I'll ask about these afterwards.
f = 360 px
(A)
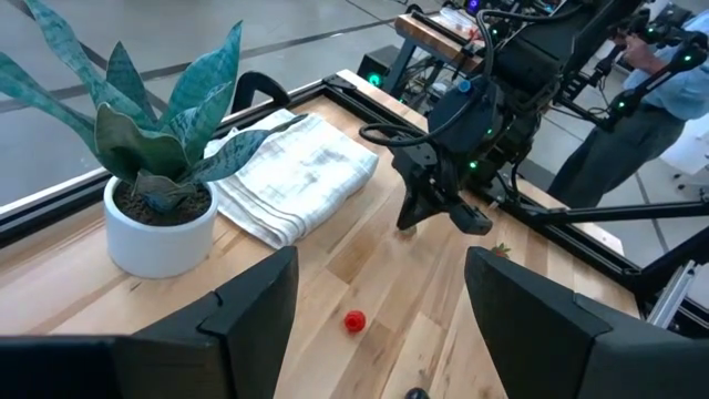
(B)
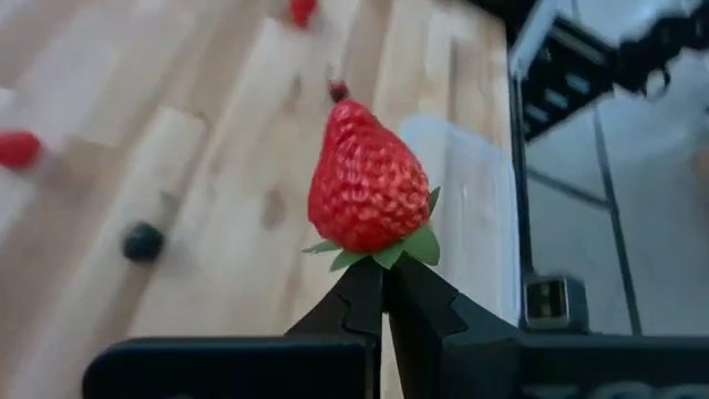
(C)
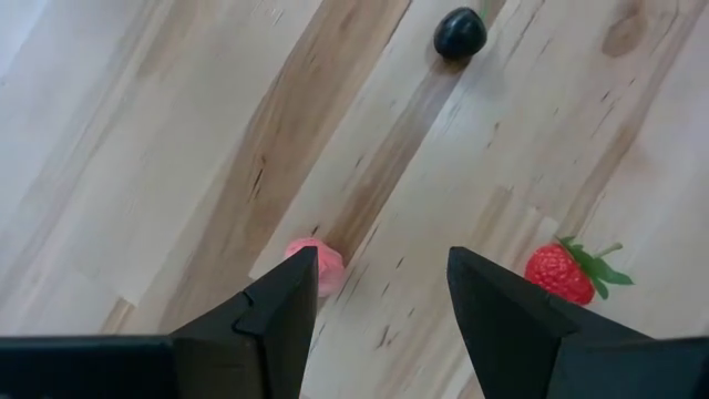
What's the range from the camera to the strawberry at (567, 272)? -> Approximately 167 mm.
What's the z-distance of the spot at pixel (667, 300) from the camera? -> Approximately 194 mm.
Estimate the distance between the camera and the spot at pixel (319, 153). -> Approximately 199 mm.
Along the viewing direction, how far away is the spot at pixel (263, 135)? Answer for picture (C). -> Approximately 199 mm.
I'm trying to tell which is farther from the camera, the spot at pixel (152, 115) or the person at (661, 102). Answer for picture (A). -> The person at (661, 102).
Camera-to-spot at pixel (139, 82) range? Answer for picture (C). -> Approximately 201 mm.
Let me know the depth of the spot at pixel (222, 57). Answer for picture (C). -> Approximately 200 mm.
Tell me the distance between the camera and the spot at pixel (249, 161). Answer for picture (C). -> Approximately 199 mm.
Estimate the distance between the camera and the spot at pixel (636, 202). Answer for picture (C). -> Approximately 195 mm.
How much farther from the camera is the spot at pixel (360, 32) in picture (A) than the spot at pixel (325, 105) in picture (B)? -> 3791 mm.
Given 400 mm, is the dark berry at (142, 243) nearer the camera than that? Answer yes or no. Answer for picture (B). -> Yes.
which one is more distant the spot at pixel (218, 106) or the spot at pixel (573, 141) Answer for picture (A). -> The spot at pixel (573, 141).
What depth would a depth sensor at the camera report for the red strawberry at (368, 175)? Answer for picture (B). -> Approximately 88 mm.
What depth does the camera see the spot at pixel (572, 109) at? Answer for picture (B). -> Approximately 662 mm.
